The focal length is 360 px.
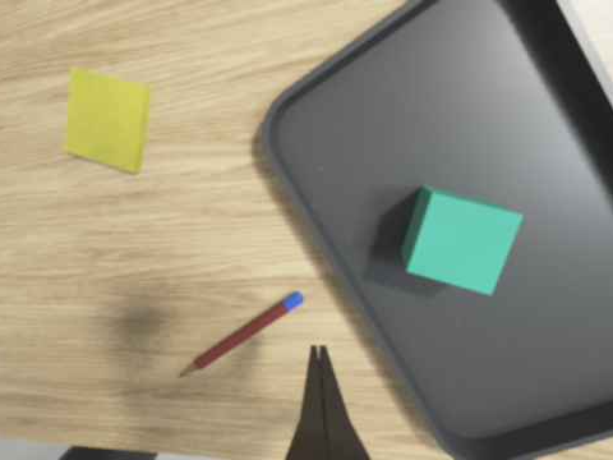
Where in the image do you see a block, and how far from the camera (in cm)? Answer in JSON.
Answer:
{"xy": [459, 239], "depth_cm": 16.2}

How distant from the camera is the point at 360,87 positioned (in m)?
0.19

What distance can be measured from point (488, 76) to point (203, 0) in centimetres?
15.9

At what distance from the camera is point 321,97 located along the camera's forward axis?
0.20 metres

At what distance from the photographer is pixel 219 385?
0.25 metres

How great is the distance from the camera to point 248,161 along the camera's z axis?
21.6 centimetres

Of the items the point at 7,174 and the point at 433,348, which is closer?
the point at 433,348

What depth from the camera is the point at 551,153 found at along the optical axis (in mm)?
183

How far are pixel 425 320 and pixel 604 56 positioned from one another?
0.15 m

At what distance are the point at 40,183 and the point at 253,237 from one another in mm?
162

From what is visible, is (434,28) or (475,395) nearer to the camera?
(434,28)

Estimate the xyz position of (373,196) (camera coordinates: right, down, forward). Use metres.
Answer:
(0.037, -0.019, 0.203)

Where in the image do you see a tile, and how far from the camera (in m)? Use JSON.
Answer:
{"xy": [106, 119], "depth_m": 0.221}

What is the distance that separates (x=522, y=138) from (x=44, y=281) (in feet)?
1.08

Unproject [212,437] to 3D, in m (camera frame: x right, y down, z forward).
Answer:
(-0.070, 0.154, 0.264)

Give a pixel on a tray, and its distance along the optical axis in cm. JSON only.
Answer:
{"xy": [575, 256], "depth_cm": 19.0}

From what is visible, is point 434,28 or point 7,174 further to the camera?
point 7,174

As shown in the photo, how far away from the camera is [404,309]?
213 mm

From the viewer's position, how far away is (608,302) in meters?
0.19

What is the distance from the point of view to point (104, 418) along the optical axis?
0.28 metres

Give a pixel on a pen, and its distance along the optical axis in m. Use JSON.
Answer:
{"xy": [245, 331], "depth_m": 0.230}
